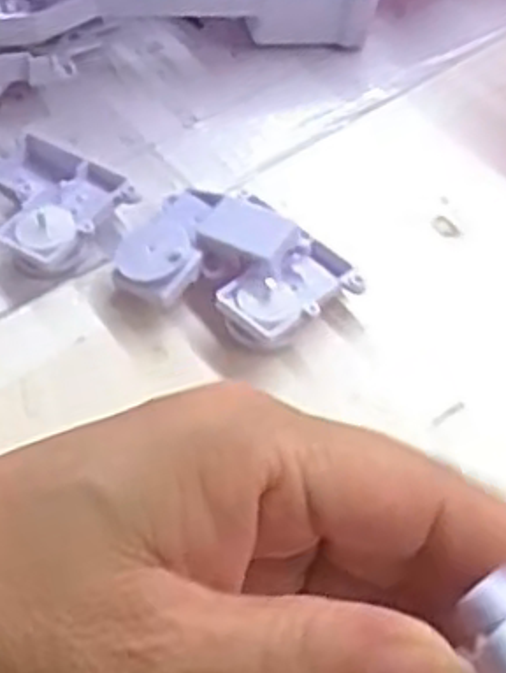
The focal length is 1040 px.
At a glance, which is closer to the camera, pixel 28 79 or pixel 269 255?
pixel 269 255

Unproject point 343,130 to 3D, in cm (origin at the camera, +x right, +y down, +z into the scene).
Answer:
(3.2, -7.4, 36.4)

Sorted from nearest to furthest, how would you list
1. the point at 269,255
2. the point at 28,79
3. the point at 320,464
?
the point at 320,464, the point at 269,255, the point at 28,79

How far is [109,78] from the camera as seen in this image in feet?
1.241

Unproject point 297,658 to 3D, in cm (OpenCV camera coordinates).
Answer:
(0.7, 5.0, 16.9)

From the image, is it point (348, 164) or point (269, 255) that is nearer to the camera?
point (269, 255)

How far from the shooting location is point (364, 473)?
0.598 ft

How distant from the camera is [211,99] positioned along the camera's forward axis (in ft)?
1.237

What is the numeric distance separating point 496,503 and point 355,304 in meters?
0.146

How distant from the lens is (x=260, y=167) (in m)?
0.354

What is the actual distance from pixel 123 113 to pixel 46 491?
213 mm

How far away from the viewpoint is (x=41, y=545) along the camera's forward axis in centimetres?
17.5

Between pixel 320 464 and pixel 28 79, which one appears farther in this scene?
pixel 28 79

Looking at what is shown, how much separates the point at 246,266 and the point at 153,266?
2.8cm

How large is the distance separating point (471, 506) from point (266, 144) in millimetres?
206

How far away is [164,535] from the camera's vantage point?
0.582 ft

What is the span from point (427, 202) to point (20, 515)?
0.208 m

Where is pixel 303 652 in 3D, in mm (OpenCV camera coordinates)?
(8, 49, 170)

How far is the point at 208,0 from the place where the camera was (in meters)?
0.364

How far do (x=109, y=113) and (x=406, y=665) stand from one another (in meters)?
0.249

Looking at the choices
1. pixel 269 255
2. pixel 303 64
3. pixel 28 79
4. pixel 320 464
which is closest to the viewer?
pixel 320 464

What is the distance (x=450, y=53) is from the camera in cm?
39.3

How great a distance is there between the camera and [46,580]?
173 mm
